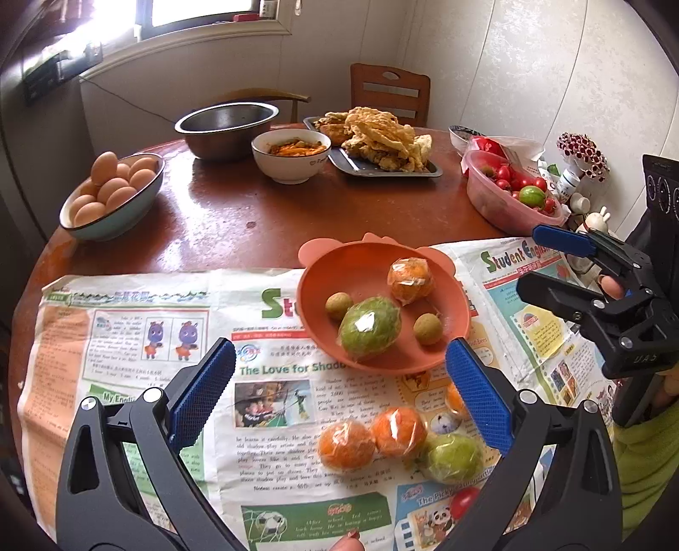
<question>Is it the spot at pixel (490,223) or the spot at pixel (200,371) that's closer to the camera?</question>
<answer>The spot at pixel (200,371)</answer>
<question>Where along the depth axis is the spot at pixel (183,350), counting from the camera?</question>
<answer>Roughly 18.6cm</answer>
<question>The spot at pixel (482,93) closer than the spot at pixel (490,276)?</question>
<answer>No</answer>
<question>Estimate depth: the spot at pixel (140,186).</question>
<answer>Roughly 26.0cm</answer>
<question>What distance separates the spot at pixel (488,238) from the camera?</question>
<answer>Roughly 34.9cm</answer>
<question>distance from the spot at pixel (183,350) to the spot at pixel (482,93)?</question>
<answer>Roughly 121.8cm</answer>
